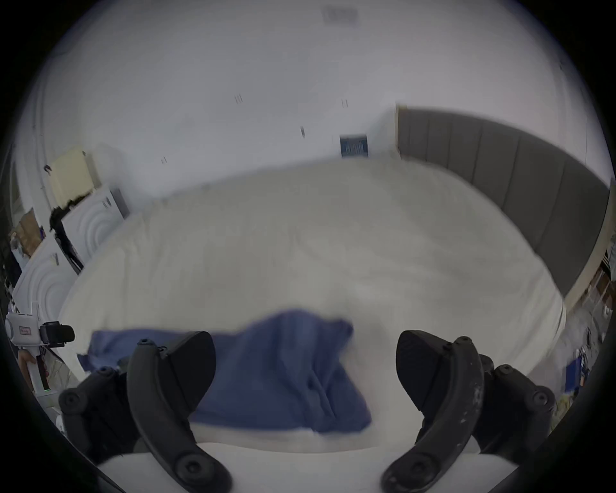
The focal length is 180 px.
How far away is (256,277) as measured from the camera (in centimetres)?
35.8

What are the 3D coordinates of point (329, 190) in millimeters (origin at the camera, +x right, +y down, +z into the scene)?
(75, -198, 621)

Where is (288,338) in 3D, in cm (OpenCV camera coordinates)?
(-2.9, 13.4, 24.4)

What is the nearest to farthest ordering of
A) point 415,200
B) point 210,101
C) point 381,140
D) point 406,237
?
1. point 406,237
2. point 415,200
3. point 210,101
4. point 381,140

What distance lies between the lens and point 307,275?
0.35 m

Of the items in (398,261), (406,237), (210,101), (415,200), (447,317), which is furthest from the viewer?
(210,101)

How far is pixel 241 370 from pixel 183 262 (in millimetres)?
343

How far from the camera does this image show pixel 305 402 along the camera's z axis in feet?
0.57

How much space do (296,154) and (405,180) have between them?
0.70 m

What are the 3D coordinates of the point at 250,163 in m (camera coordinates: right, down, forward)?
(-0.369, -0.532, 1.047)

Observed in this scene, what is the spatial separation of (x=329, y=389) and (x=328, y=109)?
122.3 cm

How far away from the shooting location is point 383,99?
0.83m

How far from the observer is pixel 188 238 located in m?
0.51

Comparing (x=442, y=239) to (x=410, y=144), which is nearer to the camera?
(x=442, y=239)

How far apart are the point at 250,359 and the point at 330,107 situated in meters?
1.21

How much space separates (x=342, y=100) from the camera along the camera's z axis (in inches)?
33.40

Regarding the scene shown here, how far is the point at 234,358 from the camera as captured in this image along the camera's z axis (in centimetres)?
22.7

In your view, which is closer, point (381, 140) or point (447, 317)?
point (447, 317)

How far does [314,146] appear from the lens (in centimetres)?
102.2

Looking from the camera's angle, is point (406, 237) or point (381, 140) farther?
point (381, 140)

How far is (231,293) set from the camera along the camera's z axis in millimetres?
331

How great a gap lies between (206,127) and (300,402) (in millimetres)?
1318

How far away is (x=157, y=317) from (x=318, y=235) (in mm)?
422
